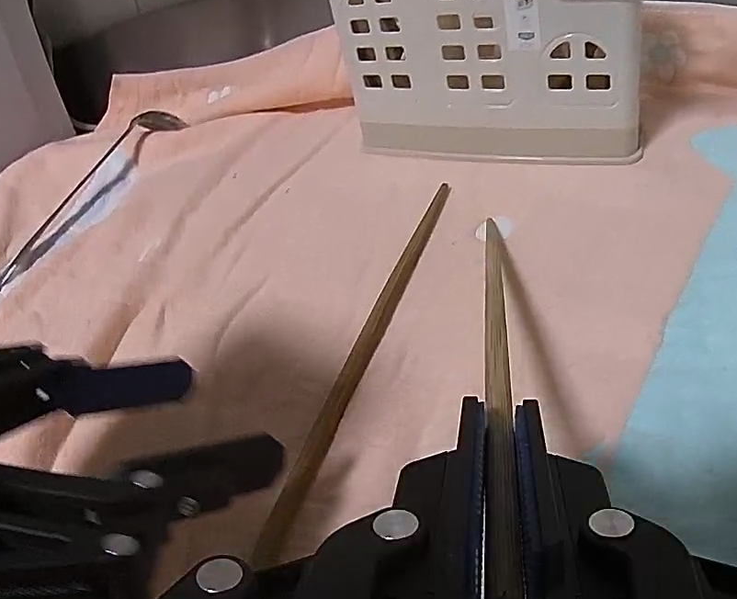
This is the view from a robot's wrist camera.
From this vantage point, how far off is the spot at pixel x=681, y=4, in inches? Estimated at 12.7 in.
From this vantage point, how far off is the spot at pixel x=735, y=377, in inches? Estimated at 7.1 in.
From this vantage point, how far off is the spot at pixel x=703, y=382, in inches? Estimated at 7.3 in.
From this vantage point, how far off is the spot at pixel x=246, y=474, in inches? Estimated at 6.4 in.
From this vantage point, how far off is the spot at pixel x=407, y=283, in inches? Estimated at 10.8 in.
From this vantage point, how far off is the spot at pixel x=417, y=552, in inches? Estimated at 3.0 in.
